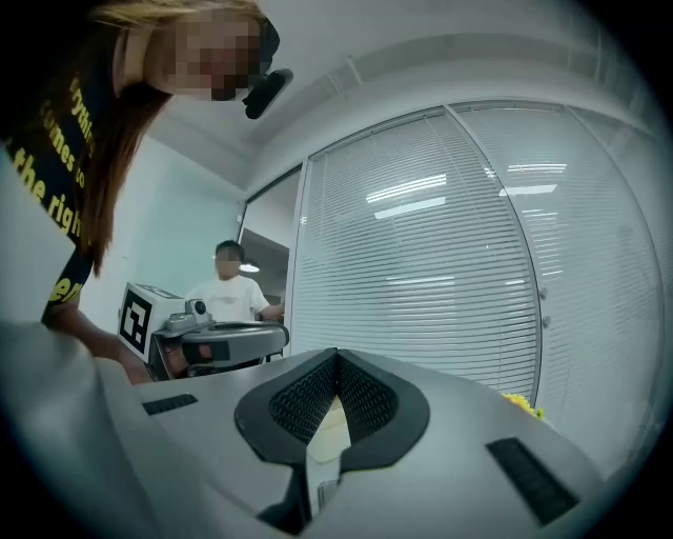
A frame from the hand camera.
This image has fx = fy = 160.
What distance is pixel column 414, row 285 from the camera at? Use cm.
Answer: 58.9
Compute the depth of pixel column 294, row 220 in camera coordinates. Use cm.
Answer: 100.9
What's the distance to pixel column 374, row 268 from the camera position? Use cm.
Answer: 69.6
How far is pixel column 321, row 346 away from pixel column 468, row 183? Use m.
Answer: 1.026
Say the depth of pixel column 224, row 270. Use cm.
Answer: 104.8
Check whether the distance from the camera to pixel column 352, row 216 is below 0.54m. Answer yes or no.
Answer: No
